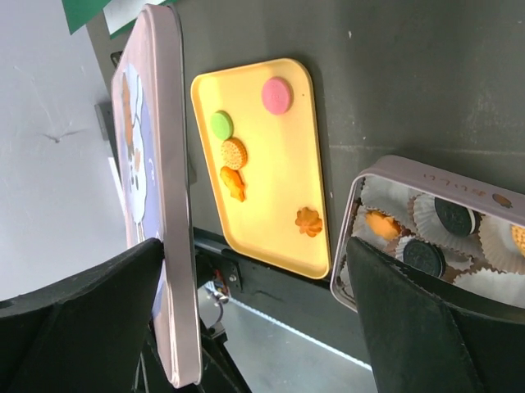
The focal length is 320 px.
Estimate how far the pink cookie located at (276,89) lies from the yellow plastic tray located at (281,176) in the physical scene.
[A] 12 cm
[B] 22 cm
A

In the real world, how wide is the orange flower cookie located at (308,221)?
[A] 4 cm
[B] 8 cm
[C] 2 cm
[D] 6 cm
A

Looking at this picture, how long is the yellow plastic tray located at (281,176)?
[A] 54 cm
[B] 31 cm
B

Tell me the distance from the viewpoint to the orange flower cookie located at (308,221).
[A] 78 cm
[B] 44 cm
[C] 139 cm
[D] 245 cm
B

